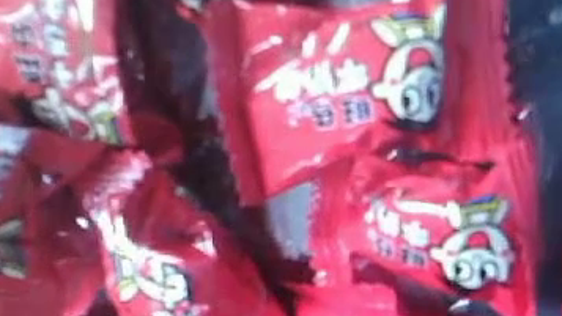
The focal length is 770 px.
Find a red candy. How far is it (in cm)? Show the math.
Location: (336, 84)
Edge pixels: (220, 105), (502, 40)
Size in the image = √((502 − 220)² + (105 − 40)²) = 289 px
Real size ≈ 4.0 cm
Depth = focal length × real size ÷ size in the image = 770 × 4.0 ÷ 289 = 10.7 cm
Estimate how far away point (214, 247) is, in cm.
12.2
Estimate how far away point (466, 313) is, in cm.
11.8
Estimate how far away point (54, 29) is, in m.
0.11
